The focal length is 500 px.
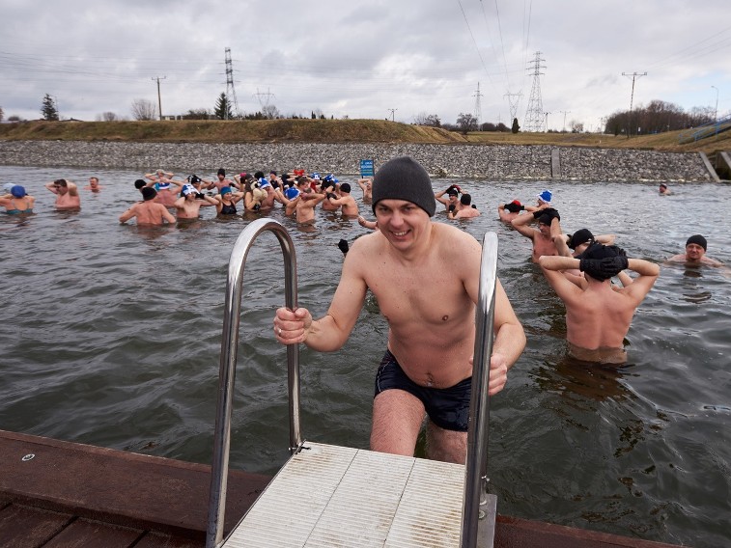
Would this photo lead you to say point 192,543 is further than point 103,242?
No

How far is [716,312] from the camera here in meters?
7.55

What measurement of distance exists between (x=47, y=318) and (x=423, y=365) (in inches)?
237

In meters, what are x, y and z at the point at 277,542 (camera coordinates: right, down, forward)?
(-0.33, 1.00, 1.83)

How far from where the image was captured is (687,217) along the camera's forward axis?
17132mm

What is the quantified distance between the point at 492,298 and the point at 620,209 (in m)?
20.0

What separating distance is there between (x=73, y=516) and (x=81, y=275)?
24.8 ft

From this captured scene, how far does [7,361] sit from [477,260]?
5603mm

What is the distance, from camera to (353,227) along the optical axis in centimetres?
1404

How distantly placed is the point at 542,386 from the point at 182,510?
3.98 m

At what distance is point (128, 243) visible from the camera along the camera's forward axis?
11.4 meters

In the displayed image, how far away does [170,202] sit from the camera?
15.8 m

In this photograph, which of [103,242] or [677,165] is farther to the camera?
[677,165]

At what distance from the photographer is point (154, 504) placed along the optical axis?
93.0 inches

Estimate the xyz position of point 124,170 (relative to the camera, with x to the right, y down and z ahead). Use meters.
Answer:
(-18.39, -7.90, 37.26)

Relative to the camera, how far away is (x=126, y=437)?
4255 mm

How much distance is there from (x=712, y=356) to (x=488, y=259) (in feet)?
19.2

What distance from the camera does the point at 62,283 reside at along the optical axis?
8411 millimetres

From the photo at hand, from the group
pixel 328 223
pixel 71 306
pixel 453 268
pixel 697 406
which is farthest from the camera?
pixel 328 223

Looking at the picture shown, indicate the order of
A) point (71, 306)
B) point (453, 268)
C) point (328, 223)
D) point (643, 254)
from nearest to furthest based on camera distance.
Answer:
point (453, 268), point (71, 306), point (643, 254), point (328, 223)

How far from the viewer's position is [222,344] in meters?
1.78

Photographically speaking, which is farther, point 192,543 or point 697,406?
point 697,406

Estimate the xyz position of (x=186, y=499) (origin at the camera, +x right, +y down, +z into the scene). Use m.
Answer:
(-0.87, 1.10, 2.40)
